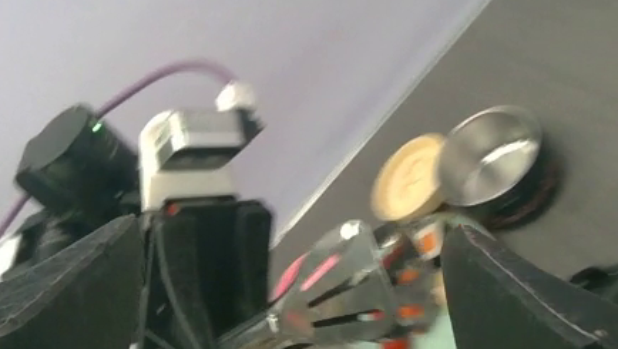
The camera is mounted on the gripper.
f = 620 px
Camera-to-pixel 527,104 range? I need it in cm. 72.2
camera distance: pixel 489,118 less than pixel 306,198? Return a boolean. true
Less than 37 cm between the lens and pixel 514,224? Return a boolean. false
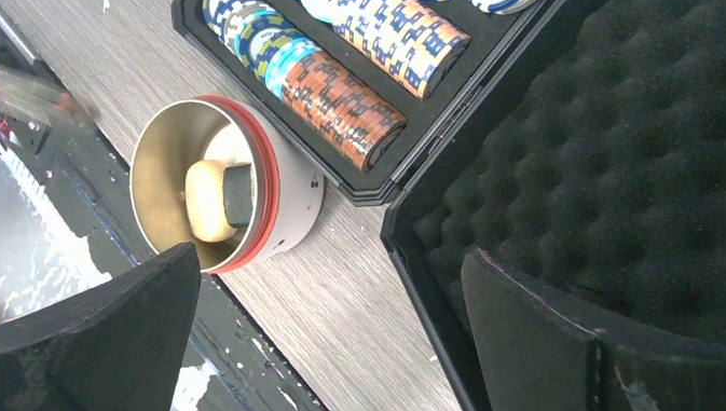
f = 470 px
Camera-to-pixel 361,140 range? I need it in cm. 25.2
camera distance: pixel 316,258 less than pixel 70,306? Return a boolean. false
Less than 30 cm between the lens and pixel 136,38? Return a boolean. false
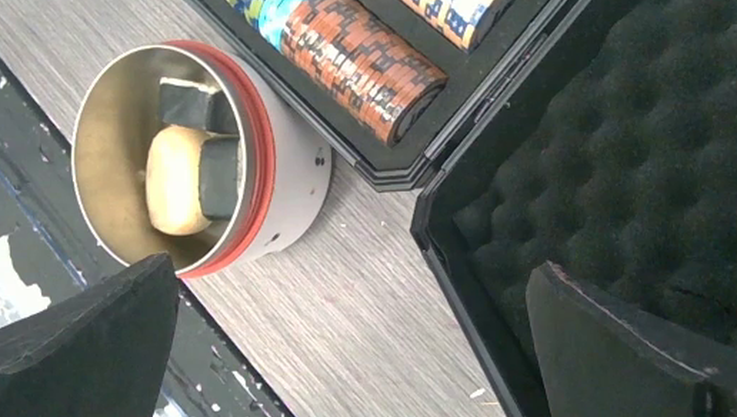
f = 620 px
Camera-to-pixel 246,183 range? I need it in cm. 27.0
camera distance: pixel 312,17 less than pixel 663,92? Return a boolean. false
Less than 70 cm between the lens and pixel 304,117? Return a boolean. true
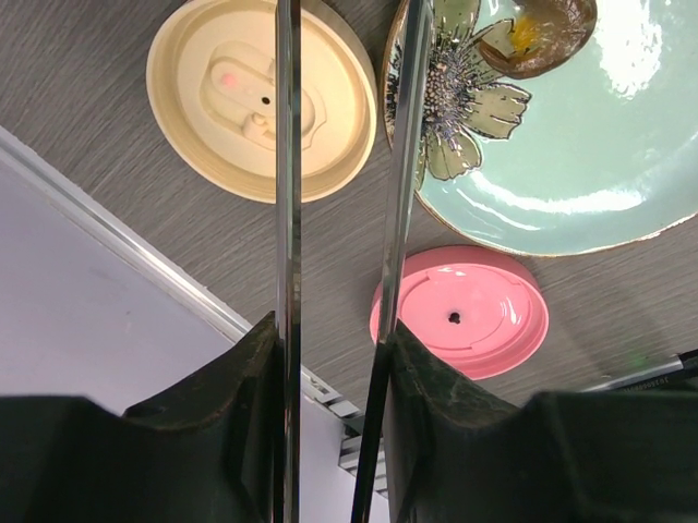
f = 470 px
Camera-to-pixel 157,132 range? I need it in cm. 27.8
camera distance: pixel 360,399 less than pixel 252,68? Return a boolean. false
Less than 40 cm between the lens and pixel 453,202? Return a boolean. true
